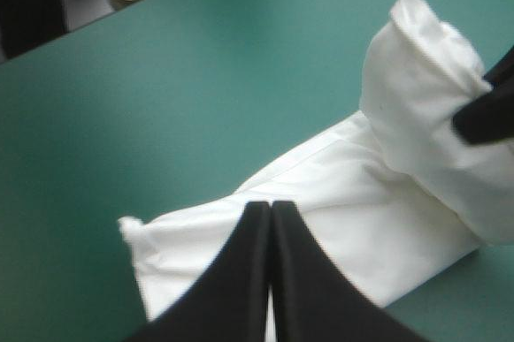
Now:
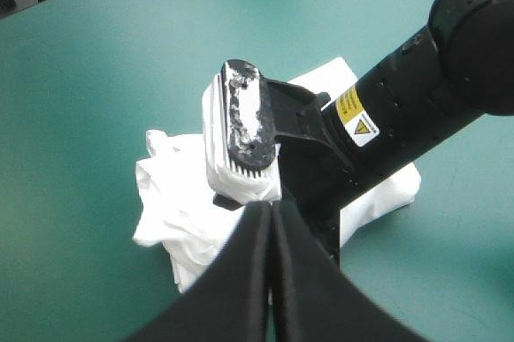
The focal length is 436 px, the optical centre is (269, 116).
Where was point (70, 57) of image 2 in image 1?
[41, 127]
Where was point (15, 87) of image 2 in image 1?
out of view
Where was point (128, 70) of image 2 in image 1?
[107, 137]
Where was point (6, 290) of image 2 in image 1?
out of view
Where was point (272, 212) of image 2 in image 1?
on the gripper
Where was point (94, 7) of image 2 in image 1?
[66, 68]
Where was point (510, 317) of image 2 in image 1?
out of view
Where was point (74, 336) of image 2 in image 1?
out of view
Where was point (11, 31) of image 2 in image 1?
out of view
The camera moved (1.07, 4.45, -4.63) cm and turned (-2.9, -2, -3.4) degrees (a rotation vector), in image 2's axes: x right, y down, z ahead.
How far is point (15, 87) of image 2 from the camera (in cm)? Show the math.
Same point in image 1: out of view, so can't triangulate
Depth by eye ≈ 52.4 cm
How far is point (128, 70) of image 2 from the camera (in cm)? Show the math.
Same point in image 1: (107, 137)
Lens distortion: small
With the camera's turn undone = (107, 137) rotated by (2.9, 2, 3.4) degrees = (124, 106)
Disparity in y = 106 - 70 = 36 px
Pixels from centre = 106 - 116 = -10 px
Depth = (focal length * move down - pixels from centre * move ahead) / disparity = (436 * 4.45 - (-10) * (-4.63)) / 36 = (1940.2 - 46.3) / 36 = 1893.9 / 36 = 52.6 cm
